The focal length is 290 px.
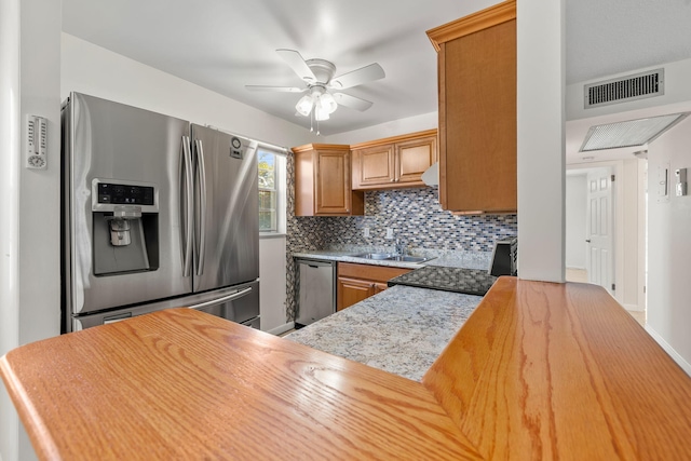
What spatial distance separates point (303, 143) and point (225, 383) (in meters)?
3.74

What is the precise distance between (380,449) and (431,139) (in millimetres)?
2986

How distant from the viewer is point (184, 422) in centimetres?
31

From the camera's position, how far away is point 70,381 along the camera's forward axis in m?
0.41

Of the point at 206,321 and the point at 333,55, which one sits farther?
the point at 333,55

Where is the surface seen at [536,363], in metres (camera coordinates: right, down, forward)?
(0.30, 0.21, 0.46)

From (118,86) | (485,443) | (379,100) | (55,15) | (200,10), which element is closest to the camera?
(485,443)

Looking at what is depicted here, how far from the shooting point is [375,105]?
304 cm

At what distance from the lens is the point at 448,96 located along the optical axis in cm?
130

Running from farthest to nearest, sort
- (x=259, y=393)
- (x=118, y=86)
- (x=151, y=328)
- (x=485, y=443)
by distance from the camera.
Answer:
1. (x=118, y=86)
2. (x=151, y=328)
3. (x=259, y=393)
4. (x=485, y=443)

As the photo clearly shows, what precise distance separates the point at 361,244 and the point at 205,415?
3.46 metres

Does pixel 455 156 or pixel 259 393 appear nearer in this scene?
pixel 259 393

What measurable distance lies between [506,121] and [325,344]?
43.2 inches

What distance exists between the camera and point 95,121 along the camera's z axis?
4.75ft

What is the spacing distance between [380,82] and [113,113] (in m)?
1.94

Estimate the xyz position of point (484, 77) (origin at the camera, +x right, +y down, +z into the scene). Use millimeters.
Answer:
(583, -644, 1221)

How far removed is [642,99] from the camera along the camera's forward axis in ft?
3.99

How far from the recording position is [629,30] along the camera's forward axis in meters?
1.24

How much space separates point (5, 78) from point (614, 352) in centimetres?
216

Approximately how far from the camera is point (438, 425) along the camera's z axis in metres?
0.31

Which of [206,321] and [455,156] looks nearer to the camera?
[206,321]

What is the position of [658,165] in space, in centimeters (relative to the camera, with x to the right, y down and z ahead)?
(287, -60, 267)

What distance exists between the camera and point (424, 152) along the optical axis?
2965 mm
